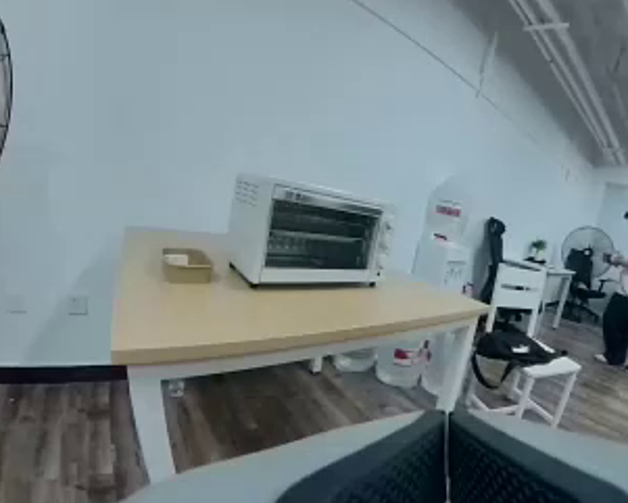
Question: How far do you reckon the point at column 218, row 117 is from the point at column 476, row 213?
A) 2.1 meters
B) 3.9 meters
Answer: A) 2.1 meters

Question: How far is the point at column 597, row 424 from where the picture was taken?
A) 11.3 meters
B) 5.4 meters
C) 1.2 meters
D) 2.6 meters
Answer: C) 1.2 meters

Question: nearer the camera? the point at column 585, row 245 or the point at column 307, row 353
A) the point at column 585, row 245
B) the point at column 307, row 353
Answer: B) the point at column 307, row 353

Question: Give me the difference in range between the point at column 403, row 9 and the point at column 180, row 257, the first being farther.
A) 0.4 meters
B) 0.8 meters
Answer: B) 0.8 meters

Question: Along the viewing direction, how far away is the point at column 218, row 117?
A) 3.2 meters
B) 1.5 meters
Answer: B) 1.5 meters

Question: how far the point at column 403, row 9 from the point at column 585, row 245
A) 3.9 meters
B) 1.9 meters
Answer: A) 3.9 meters

